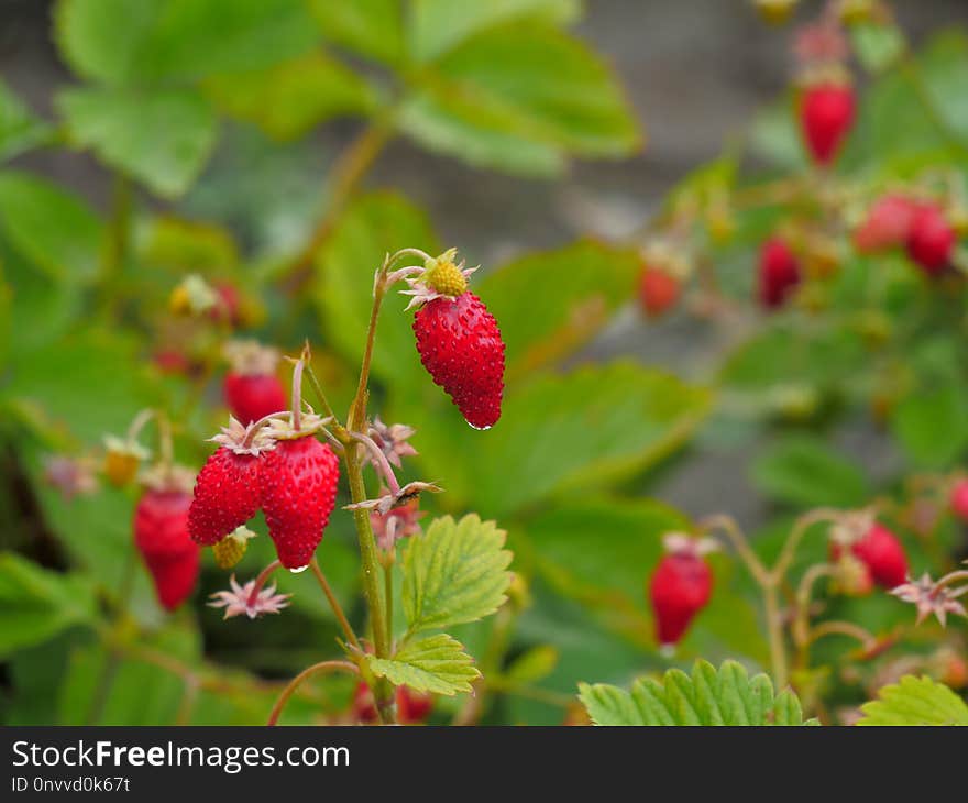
The green strawberry stem at (360, 496) sits 0.209 m from the camera.
Pixel (293, 531) appears at a camera distance of 0.208 m.
The scene depth at the hairy stem at (370, 580) is 0.212 m.
